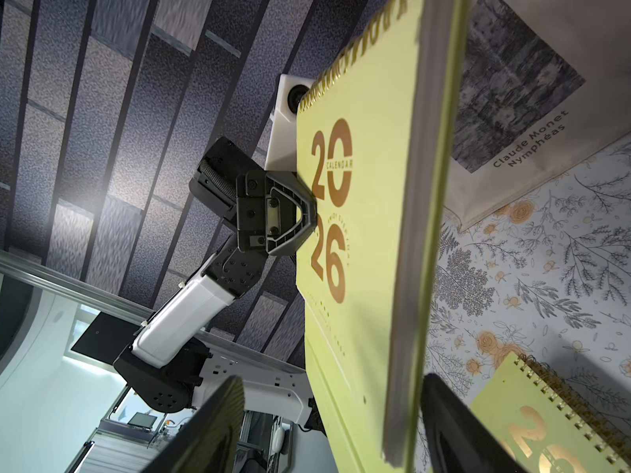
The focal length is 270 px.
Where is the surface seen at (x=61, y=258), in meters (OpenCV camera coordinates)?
(-0.652, 0.053, 0.713)

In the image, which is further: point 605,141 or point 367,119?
point 605,141

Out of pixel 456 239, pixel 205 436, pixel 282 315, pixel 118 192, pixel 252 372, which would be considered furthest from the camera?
pixel 282 315

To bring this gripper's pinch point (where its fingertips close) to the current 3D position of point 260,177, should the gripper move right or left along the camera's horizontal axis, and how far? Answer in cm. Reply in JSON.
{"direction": "left", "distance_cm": 5.0}

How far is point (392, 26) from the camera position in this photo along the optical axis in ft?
0.231

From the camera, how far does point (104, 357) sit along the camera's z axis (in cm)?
77.6

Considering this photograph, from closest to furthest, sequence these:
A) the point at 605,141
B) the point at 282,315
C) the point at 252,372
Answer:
the point at 605,141 < the point at 252,372 < the point at 282,315

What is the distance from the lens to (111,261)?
0.718 m

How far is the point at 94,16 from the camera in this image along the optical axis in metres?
0.527

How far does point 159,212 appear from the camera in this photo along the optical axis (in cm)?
67.0

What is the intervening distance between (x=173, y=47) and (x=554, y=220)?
72.7 centimetres

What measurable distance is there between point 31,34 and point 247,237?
67.5 cm

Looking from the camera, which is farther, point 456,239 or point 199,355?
point 456,239

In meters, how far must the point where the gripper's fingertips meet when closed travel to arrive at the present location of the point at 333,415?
0.073

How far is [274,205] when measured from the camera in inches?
8.88

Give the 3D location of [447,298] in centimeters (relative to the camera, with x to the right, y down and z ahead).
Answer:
(24.5, 10.8, 47.7)

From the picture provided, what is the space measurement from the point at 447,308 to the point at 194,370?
0.436 meters

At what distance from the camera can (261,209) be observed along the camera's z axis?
0.758ft

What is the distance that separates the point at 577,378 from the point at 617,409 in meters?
0.036

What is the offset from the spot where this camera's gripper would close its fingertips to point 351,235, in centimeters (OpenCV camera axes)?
(0.9, -5.2, 1.2)

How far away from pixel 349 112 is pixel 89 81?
70.4 cm

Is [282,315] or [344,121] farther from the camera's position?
[282,315]

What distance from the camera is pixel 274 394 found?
44.6 centimetres

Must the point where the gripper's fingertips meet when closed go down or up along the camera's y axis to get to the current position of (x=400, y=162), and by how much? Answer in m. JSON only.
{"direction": "up", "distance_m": 0.070}

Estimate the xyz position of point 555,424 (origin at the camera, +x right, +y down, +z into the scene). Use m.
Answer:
(0.213, 0.156, 0.223)

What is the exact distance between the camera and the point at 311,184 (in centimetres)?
17.2

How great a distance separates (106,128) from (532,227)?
32.67 inches
